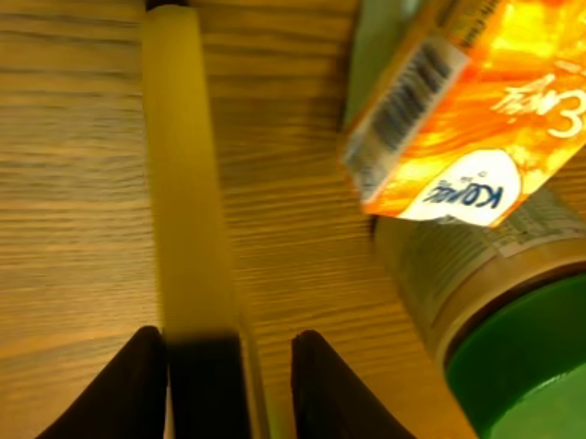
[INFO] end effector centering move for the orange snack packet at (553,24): right: 6 cm; up: 6 cm
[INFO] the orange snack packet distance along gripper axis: 3 cm
